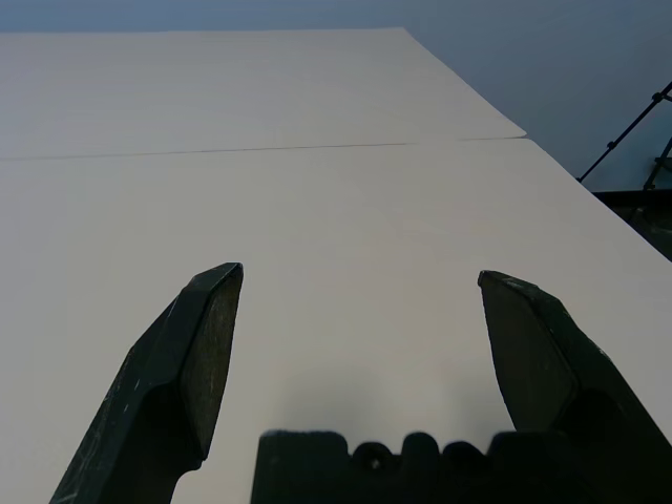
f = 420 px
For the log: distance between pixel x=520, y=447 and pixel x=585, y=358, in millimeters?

around 28 mm

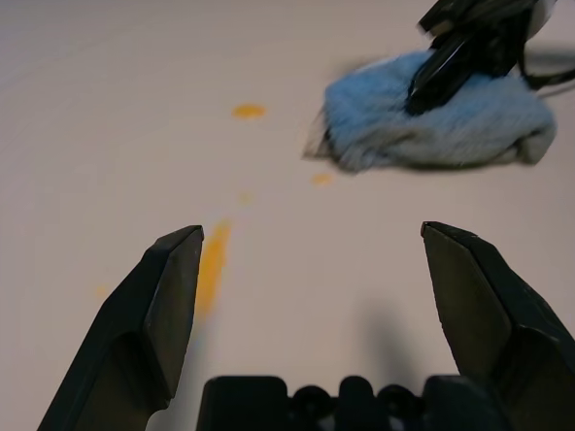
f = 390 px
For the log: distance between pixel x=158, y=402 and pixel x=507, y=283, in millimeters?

around 85 mm

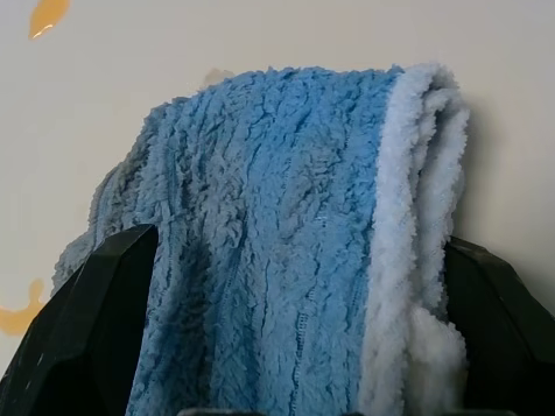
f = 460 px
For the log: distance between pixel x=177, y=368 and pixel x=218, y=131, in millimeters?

around 63 mm

